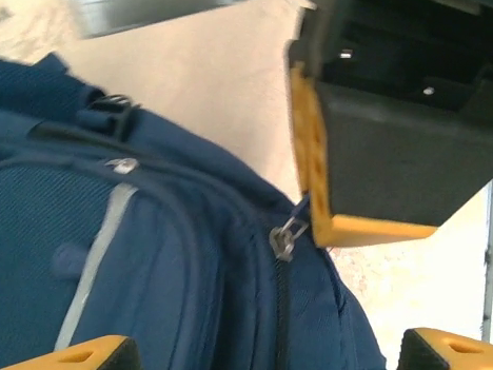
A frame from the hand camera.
Q1. Seen from the wrist camera, should the robot steer its gripper right or left to retreat from the black buckle?
(A) left
(B) right
A1. B

Q2. Would turning the camera right swing it toward or away from the bag at column 105, row 221?
(A) toward
(B) away from
A2. B

Q3. Viewed in portrait after a clockwise quarter-turn, does the black buckle lie toward the bottom or top?
(A) bottom
(B) top
A3. B

Q4. The bag at column 105, row 221 sits toward which compass direction, east or west, if this photo was taken with the camera level and looking north?
(A) west
(B) east
A4. A

